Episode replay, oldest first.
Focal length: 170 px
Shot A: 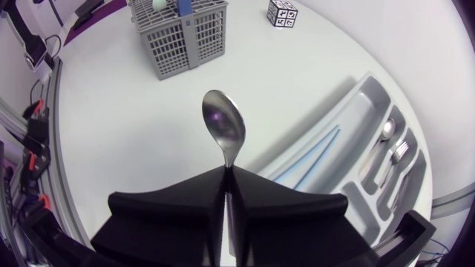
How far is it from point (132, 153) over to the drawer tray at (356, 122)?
Around 413 millimeters.
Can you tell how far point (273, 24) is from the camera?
Around 386 millimeters.
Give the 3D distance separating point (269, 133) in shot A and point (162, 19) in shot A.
Around 238 millimeters.
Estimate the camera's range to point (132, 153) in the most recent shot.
Around 232 millimeters.
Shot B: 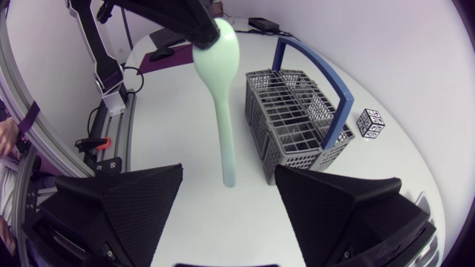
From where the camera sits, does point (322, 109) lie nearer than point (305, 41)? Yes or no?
Yes.
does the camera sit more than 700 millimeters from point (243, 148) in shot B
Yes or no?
No.
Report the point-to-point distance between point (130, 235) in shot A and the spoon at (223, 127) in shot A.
Around 76 millimeters.
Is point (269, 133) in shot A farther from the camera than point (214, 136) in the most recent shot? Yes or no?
No.
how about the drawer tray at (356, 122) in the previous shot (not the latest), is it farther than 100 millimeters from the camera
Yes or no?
Yes.
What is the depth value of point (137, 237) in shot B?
Around 52 millimeters.
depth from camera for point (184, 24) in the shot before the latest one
Around 210 millimeters.
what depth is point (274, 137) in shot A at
Around 252 millimeters.
